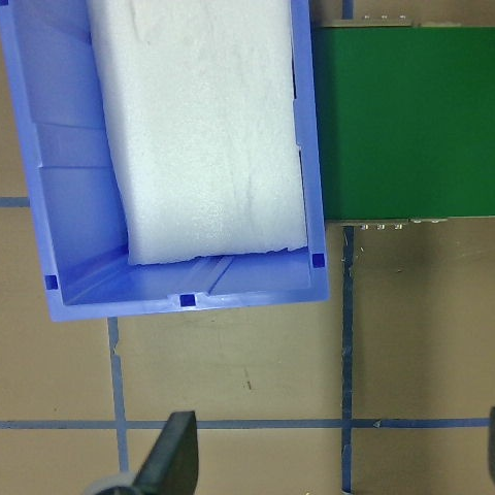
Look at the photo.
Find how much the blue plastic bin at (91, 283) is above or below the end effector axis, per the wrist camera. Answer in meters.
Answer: 0.006 meters up
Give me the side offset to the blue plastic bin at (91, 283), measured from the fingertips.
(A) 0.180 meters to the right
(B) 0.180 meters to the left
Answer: B
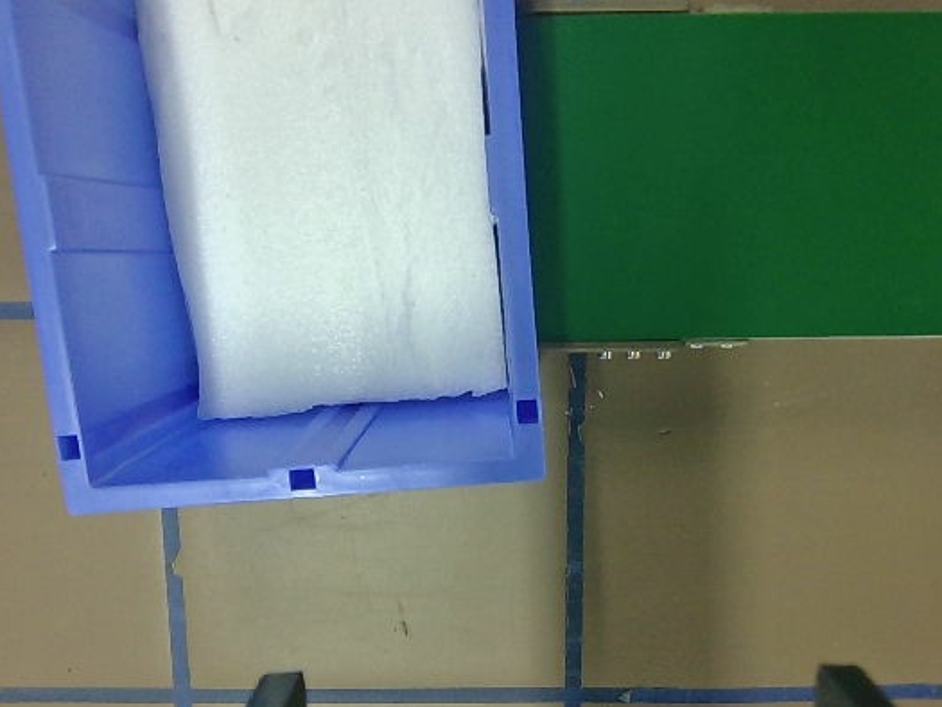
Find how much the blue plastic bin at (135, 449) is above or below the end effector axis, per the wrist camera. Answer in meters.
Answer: 0.006 meters up
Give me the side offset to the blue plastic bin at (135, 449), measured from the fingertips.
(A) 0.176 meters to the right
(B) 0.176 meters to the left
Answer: B
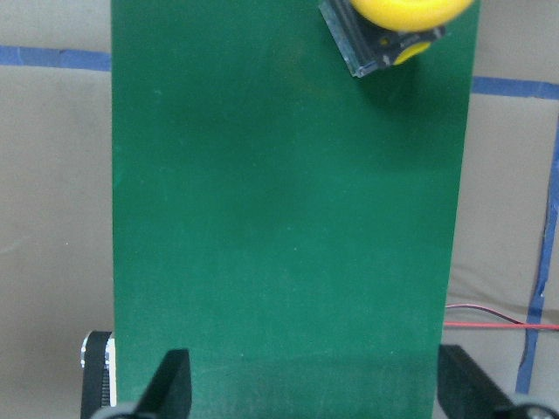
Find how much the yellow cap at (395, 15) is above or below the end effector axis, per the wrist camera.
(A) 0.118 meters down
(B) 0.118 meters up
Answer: B
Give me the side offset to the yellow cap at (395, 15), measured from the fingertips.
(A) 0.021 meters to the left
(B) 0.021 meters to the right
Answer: B
